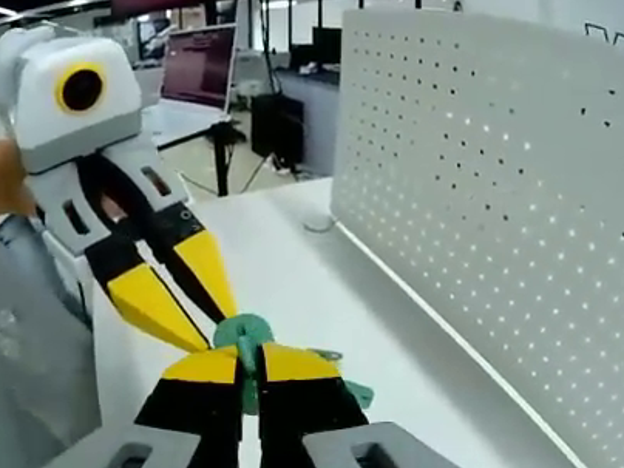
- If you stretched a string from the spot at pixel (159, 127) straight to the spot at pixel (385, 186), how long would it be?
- Roughly 565 mm
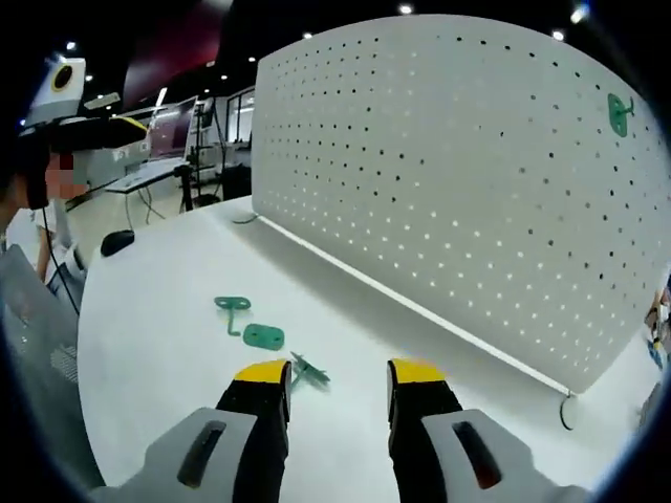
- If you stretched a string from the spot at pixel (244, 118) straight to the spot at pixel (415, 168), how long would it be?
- Roughly 6304 mm
